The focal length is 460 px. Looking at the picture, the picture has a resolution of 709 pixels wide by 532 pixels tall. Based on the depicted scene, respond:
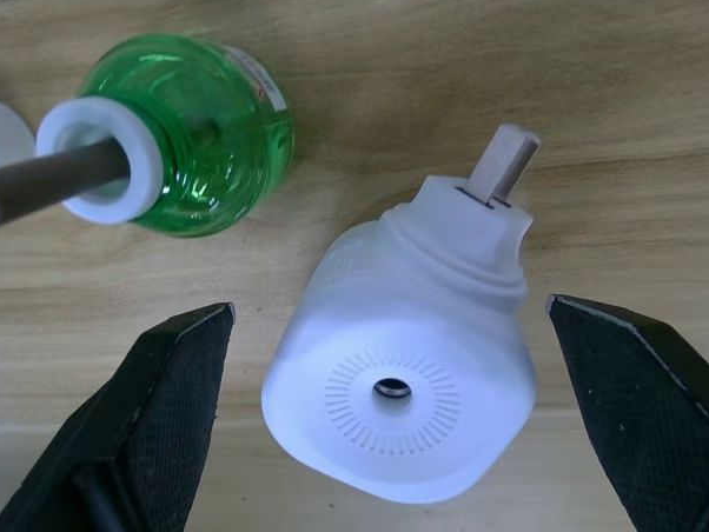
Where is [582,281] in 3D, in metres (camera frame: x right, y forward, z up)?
(0.064, 0.129, -0.004)

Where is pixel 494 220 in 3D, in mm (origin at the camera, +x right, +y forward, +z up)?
(26, 87, 9)

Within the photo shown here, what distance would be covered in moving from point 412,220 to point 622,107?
6.7 cm

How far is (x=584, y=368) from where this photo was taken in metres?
0.091

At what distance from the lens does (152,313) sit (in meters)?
0.150

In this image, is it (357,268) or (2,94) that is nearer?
(357,268)

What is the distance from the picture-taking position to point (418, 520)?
0.179m

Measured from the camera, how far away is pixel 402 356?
8.6 centimetres

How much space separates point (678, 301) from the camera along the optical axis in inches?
5.04

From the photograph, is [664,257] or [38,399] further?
[38,399]

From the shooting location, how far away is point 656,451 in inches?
2.67

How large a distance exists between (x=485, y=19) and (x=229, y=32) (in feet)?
0.204

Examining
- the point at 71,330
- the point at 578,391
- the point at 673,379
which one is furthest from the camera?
the point at 71,330

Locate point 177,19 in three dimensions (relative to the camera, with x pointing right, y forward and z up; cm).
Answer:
(-4.4, 11.4, 6.2)

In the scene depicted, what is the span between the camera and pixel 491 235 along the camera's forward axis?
87mm

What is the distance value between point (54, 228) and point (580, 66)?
156 millimetres

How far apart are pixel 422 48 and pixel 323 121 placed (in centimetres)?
3.0

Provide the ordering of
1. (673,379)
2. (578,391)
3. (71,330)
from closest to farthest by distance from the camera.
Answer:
(673,379) → (578,391) → (71,330)

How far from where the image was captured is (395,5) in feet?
0.353

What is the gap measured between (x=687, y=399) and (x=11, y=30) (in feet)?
0.553

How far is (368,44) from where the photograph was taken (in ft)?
0.366

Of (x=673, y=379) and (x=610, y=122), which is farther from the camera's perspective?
(x=610, y=122)

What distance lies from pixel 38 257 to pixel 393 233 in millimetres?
127
